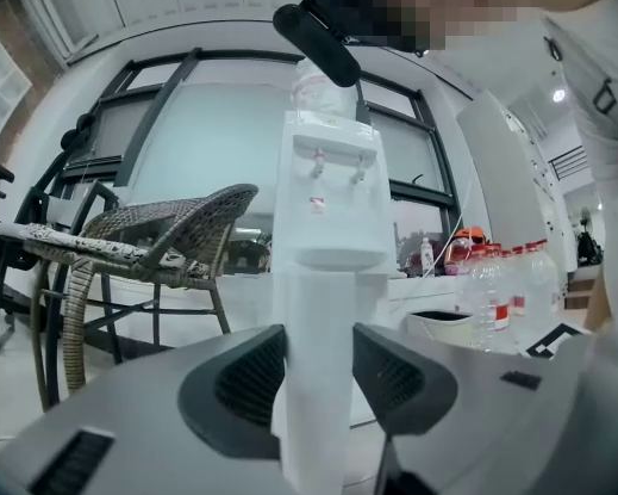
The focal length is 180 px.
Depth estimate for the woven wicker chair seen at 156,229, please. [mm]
~212 mm
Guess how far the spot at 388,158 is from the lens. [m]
~1.313 m
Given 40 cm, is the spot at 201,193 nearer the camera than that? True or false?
False
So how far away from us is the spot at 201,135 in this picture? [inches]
~41.9 in
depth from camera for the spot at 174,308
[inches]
~23.0 in
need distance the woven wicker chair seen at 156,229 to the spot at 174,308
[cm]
~54.3 cm
